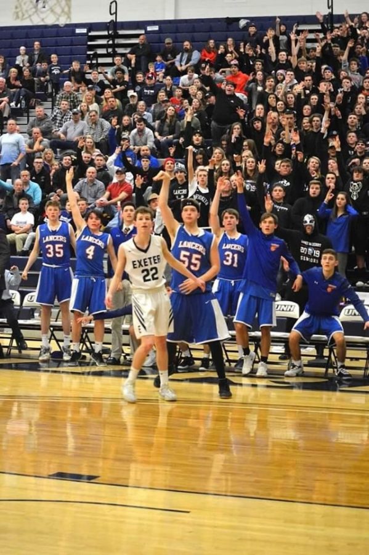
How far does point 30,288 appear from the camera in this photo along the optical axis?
15625mm

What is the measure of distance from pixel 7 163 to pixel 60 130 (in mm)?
1617

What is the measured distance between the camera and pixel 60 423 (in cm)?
796

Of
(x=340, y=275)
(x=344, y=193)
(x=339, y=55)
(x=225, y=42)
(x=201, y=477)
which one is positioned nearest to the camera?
(x=201, y=477)

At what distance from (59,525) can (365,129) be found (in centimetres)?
1260

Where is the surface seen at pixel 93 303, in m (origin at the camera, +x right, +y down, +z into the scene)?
(-1.18, 0.33, 11.82)

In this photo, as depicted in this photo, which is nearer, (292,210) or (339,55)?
(292,210)

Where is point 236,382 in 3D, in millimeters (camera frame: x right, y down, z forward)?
(613, 1230, 10625)

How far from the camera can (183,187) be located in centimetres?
1466

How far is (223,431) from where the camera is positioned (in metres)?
7.73

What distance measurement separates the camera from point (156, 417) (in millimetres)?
8312

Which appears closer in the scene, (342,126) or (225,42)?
(342,126)

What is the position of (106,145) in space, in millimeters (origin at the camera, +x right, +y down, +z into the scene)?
(-1606, -2721, 18766)

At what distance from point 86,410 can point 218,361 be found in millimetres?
1505

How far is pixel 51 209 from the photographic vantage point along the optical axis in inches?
473

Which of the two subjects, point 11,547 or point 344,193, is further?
point 344,193

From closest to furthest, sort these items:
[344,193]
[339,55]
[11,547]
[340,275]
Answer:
[11,547], [340,275], [344,193], [339,55]

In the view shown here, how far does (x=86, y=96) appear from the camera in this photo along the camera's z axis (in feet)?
65.2

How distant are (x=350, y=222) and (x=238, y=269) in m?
2.63

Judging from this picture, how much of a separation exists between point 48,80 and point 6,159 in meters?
5.30

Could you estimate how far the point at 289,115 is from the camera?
15078 millimetres

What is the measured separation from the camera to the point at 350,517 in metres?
5.29

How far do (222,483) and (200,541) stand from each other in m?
1.23
